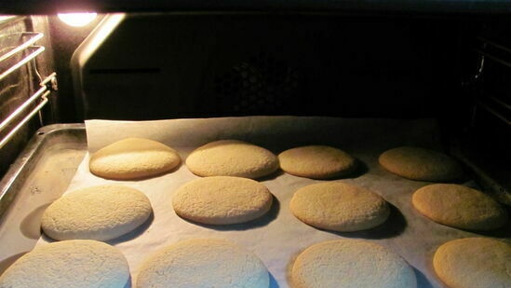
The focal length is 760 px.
measured depth of the spot at pixel (116, 23):
79.3 cm
depth of the cookie dough round at (96, 213):
68.5 cm
the spot at pixel (318, 181) → the cookie dough round at (96, 213) length:
22.6 cm
the perforated fan grille at (257, 85) depth (from camera):
82.0 cm
point-to-point distance the oven light at (77, 19)–the perforated fan grille at (257, 85):
20.5 cm
